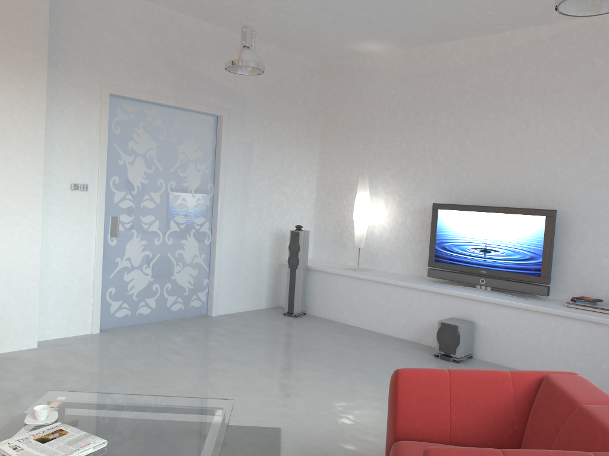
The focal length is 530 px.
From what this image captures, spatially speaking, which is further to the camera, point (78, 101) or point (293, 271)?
point (293, 271)

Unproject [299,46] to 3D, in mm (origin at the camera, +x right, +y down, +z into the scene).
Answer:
(-66, -2364, 6841)

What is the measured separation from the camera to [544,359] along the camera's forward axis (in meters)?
4.95

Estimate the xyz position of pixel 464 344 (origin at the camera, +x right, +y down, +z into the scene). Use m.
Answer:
(1.58, 1.15, 5.23)

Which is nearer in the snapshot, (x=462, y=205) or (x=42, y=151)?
(x=42, y=151)

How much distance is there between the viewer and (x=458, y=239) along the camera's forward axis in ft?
19.5

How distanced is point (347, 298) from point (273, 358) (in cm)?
182

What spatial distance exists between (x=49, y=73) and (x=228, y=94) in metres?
2.10

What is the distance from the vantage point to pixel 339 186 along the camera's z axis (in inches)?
293

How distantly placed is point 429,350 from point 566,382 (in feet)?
10.4

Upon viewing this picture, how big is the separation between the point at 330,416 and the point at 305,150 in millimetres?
4516

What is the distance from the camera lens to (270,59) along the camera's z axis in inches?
271

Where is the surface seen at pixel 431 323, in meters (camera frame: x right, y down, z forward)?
(1.39, 1.05, 5.77)

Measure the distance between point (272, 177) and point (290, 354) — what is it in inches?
108

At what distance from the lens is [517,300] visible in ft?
17.2

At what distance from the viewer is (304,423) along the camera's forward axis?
3584 mm

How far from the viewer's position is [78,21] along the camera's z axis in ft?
16.7

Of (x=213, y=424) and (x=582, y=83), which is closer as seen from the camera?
(x=213, y=424)

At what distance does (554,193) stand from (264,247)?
358cm

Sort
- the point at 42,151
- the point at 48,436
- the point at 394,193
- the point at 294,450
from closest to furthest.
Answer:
the point at 48,436 < the point at 294,450 < the point at 42,151 < the point at 394,193

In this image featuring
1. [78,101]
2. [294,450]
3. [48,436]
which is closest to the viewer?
[48,436]

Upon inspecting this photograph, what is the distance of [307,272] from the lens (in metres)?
7.05

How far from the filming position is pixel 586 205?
17.2ft
